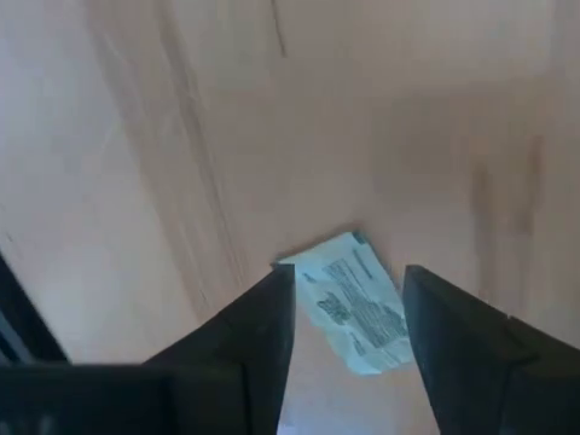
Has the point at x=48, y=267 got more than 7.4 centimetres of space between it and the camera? yes
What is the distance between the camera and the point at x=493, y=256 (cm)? Depth: 12.2 centimetres.
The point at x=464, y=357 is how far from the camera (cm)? 6.7 centimetres from the camera.
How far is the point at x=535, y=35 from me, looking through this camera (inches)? Somewhere near 3.6 inches.
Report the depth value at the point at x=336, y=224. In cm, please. Maybe 12.5 centimetres.
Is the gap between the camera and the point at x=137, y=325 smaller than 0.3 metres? yes
